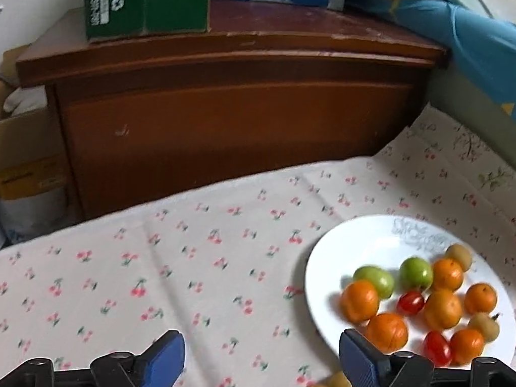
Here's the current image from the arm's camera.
Operator: Would you need to subtract from the orange at (358, 299)'s x-coordinate to reach the centre's x?
Robot: Yes.
Operator: Suppose a robot drags the green fruit at (378, 277) a little to the left. Relative to the image, is that away from the centre or toward the centre?
Robot: Toward the centre.
Operator: Suppose the green fruit at (378, 277) gets nudged to the right in the picture; would it end up more centred?
Robot: No.
